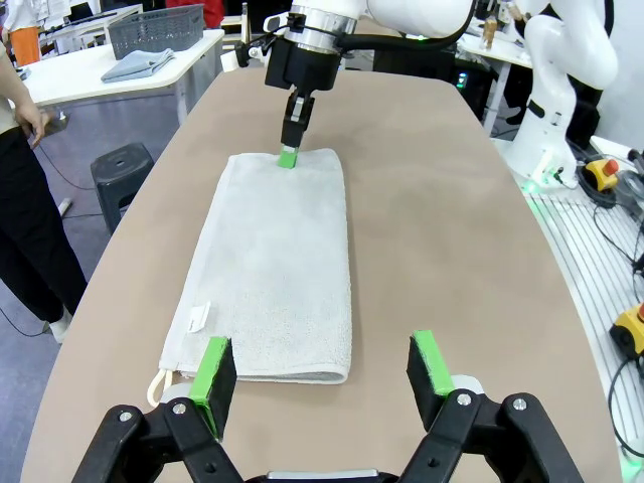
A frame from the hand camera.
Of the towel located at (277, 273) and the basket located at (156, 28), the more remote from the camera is the basket.
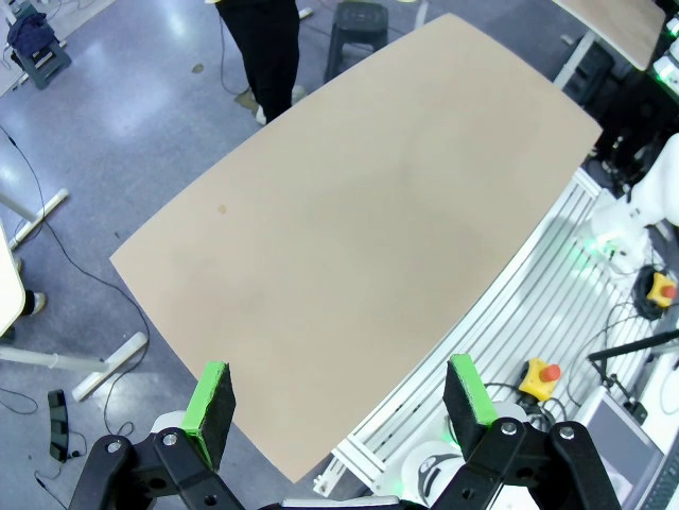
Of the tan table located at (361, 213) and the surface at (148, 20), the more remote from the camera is the surface at (148, 20).
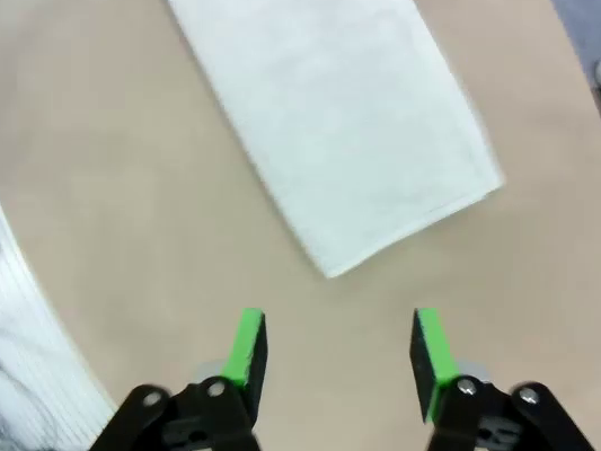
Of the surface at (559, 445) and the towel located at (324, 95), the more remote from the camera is the towel located at (324, 95).
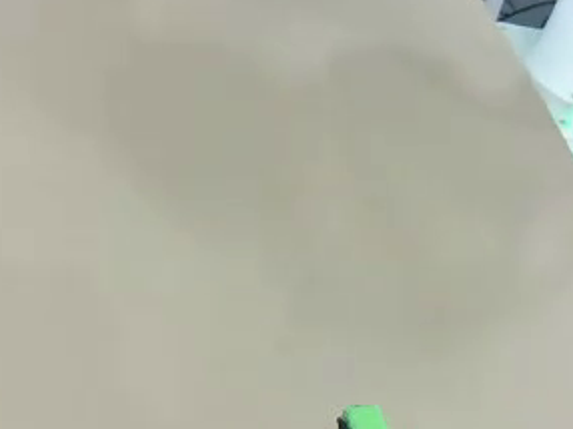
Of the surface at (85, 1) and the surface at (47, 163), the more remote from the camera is the surface at (85, 1).
